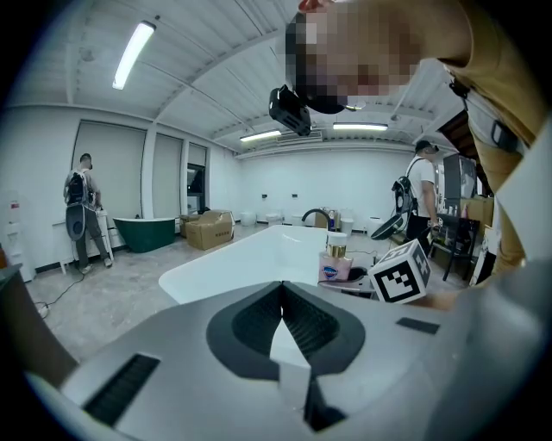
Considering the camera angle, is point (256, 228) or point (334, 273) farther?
point (256, 228)

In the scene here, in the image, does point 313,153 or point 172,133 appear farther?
point 313,153

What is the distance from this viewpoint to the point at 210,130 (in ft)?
9.65

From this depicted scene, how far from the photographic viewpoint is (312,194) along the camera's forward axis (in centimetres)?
387.0

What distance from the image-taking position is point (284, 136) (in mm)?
3223

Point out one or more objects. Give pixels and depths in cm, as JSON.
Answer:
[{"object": "bathtub", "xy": [250, 257], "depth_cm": 113.7}, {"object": "bottle", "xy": [334, 263], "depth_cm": 24.1}]

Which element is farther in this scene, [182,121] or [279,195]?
[279,195]

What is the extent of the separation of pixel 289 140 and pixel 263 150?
0.98m

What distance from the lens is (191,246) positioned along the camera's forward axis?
88.58 inches

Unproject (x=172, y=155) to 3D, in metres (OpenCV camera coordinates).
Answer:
(-2.688, -1.640, 2.578)

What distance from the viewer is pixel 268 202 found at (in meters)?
4.44

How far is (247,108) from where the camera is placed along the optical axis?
220.4cm

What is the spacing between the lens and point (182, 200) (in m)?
2.94

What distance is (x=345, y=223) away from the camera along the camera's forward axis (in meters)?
3.18

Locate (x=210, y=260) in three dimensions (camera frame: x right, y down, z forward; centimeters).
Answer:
(-43.3, 25.8, 74.7)

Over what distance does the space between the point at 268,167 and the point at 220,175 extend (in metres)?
1.62

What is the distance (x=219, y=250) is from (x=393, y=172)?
4.48 metres

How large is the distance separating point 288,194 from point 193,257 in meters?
3.21
